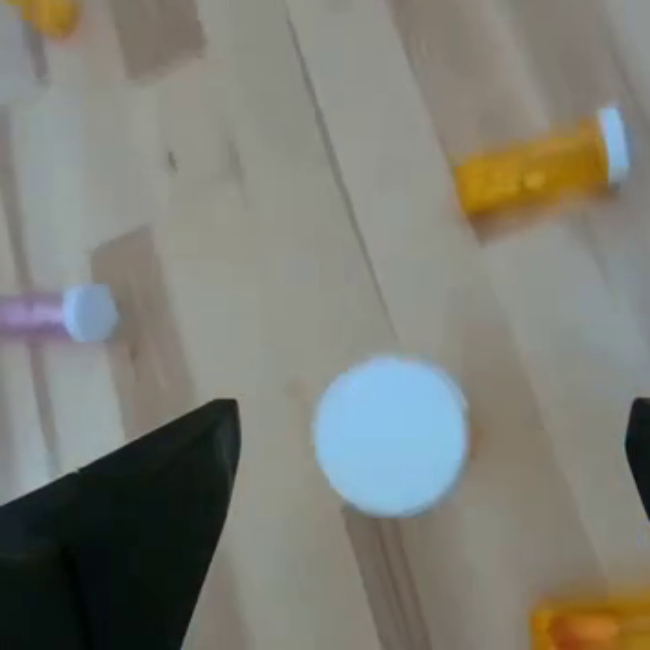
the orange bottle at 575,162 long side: 61 millimetres
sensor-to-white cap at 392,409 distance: 168 millimetres
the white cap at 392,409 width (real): 43 millimetres
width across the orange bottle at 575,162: 23 millimetres
